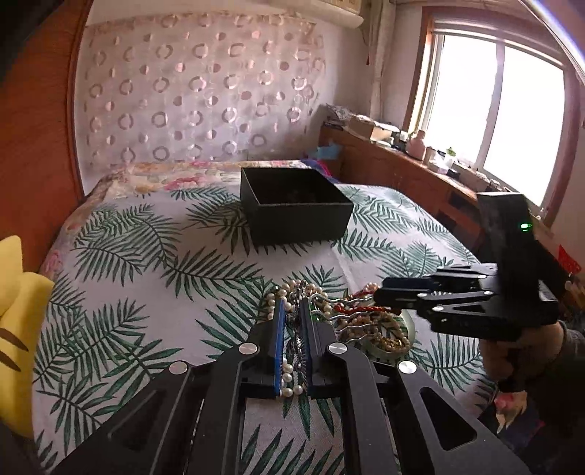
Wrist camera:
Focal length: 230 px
Q: Kindly provide the distance between the point at (x=316, y=125) and the wooden shelf @ (x=402, y=164). Answer in m. Digits only.
A: 1.14
Q: how far the point at (x=253, y=298) from the point at (x=164, y=183)
Answer in m. Digits only.
A: 1.11
Q: Estimate depth: the wooden shelf @ (x=402, y=164). Answer in m. Digits only.
A: 1.39
Q: What's the depth to the point at (x=404, y=141) in m? Digits only.
A: 1.64
Q: Depth estimate for the point at (x=127, y=156), please. Answer in m. Digits only.
A: 1.52
Q: Is the point at (x=148, y=305) more distant from the camera than 0.089 meters? Reply YES or NO.
A: YES
Q: The point at (x=253, y=298) and the point at (x=164, y=183): which one is nearer to the camera?
A: point at (x=253, y=298)
Q: Which is further into the scene, the point at (x=316, y=125) or the point at (x=358, y=206)?
A: point at (x=316, y=125)
